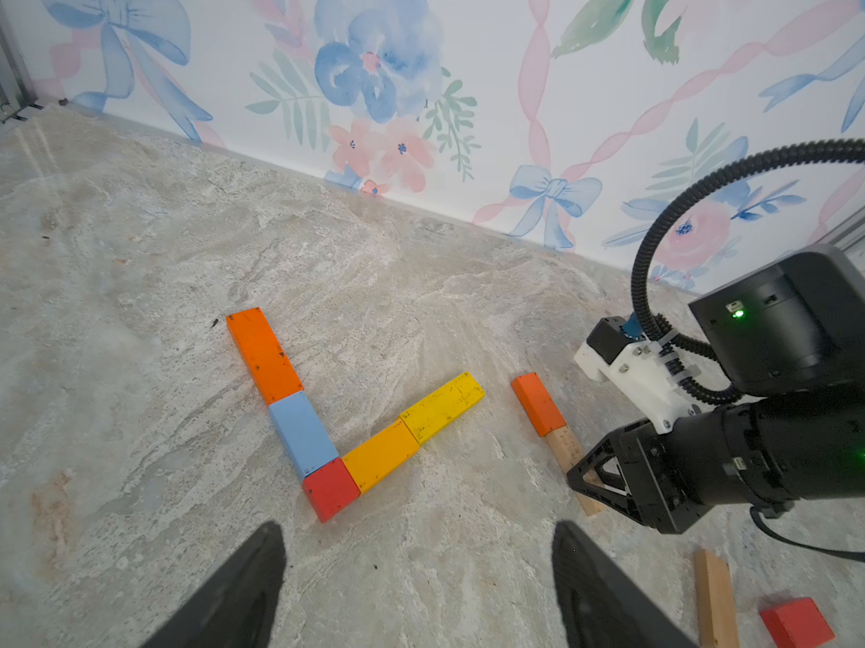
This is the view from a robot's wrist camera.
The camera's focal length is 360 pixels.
measured fingertip distance to the orange block seen at <278, 383> (mm) ... 228
lateral move to align with the red brick seen at <332, 491> (mm) ... left by 63
the red brick seen at <332, 491> forward distance from tips along the gripper's pointing direction (mm) ... 120
